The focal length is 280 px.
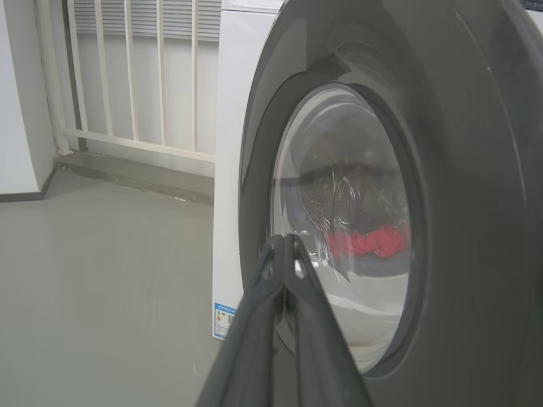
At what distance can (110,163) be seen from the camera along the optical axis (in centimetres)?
165.2

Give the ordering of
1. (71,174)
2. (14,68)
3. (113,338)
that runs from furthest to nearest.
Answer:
(71,174) > (14,68) > (113,338)

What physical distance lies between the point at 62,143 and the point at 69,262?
3.337ft

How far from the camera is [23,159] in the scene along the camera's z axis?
4.466 feet

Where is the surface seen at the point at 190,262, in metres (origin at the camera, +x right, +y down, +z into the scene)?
(-0.301, 0.224, 1.036)

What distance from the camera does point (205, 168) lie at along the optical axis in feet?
5.084

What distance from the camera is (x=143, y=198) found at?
1520 mm

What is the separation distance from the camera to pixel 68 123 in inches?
63.07

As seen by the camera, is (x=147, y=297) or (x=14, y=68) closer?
(x=147, y=297)

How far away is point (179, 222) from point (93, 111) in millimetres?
827

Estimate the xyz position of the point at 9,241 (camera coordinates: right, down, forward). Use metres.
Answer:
(-1.021, 0.145, 1.074)

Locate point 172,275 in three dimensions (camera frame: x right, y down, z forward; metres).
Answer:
(-0.339, 0.250, 0.959)

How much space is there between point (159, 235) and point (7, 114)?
912 millimetres

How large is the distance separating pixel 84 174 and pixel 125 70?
28.90 inches

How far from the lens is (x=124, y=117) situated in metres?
1.504

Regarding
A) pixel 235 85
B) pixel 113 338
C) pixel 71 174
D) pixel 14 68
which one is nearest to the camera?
pixel 235 85

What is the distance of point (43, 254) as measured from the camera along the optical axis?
3.311 feet

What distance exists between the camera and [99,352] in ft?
2.161

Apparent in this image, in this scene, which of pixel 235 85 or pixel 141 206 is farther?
pixel 141 206

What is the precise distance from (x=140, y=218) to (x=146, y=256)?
0.343 metres

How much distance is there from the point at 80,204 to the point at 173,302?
93.9 centimetres

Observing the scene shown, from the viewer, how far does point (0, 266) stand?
36.36 inches

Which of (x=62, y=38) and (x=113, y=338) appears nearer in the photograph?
(x=113, y=338)
